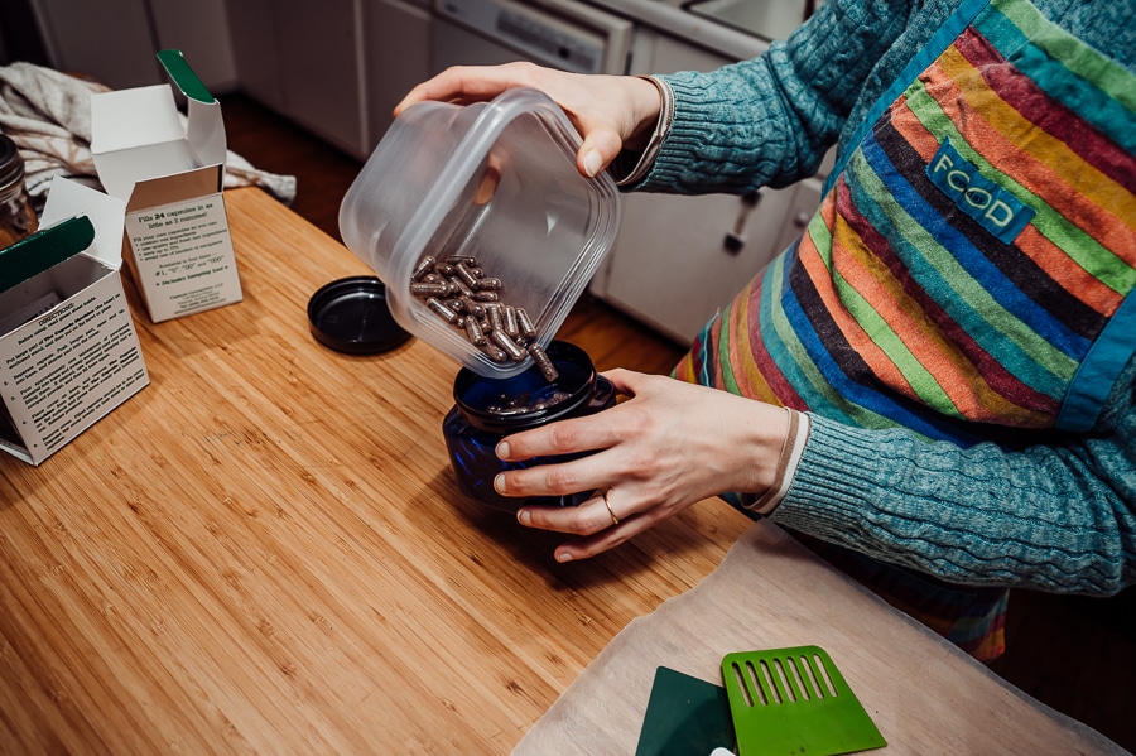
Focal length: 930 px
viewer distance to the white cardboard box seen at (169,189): 536 millimetres
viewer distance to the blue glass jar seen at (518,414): 454 millimetres
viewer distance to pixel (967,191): 465 millimetres
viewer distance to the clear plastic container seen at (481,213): 530 millimetres
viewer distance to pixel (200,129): 556 millimetres
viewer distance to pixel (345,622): 458 millimetres
